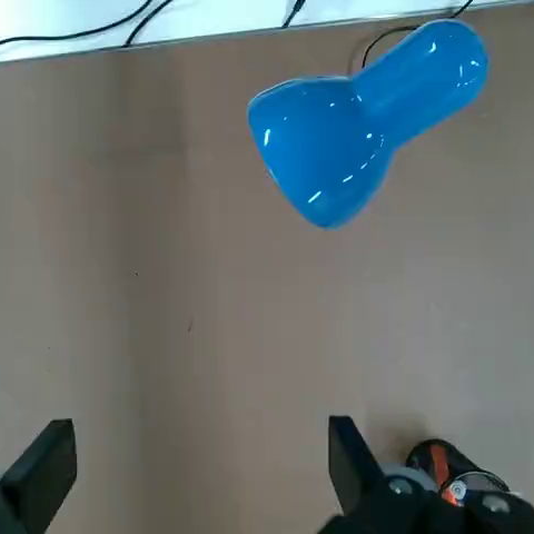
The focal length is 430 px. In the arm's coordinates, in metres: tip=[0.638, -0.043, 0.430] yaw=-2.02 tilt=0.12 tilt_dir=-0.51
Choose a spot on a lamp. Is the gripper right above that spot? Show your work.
Lamp: pixel (328, 132)
Going straight down, the gripper lands at: (222, 312)
Gap right in the picture ≈ 0.071 m
Gap up in the picture ≈ 0.139 m
Picture right, in the arm's axes = (cos(yaw), sin(yaw)) = (cos(-2.02), sin(-2.02)) = (-0.434, -0.901)
Picture up, in the arm's axes = (-sin(yaw), cos(yaw)) = (0.901, -0.434)
Move = gap right × picture right + gap up × picture up = 0.071 × (-0.434, -0.901) + 0.139 × (0.901, -0.434) = (0.094, -0.124) m
Target = tip + move = (0.638, -0.043) + (0.094, -0.124) = (0.732, -0.167) m
Distance to move = √(0.094² + (-0.124)²) = 0.156 m
Lined up (within 0.02 m)? 0.156 ≥ 0.02, so no
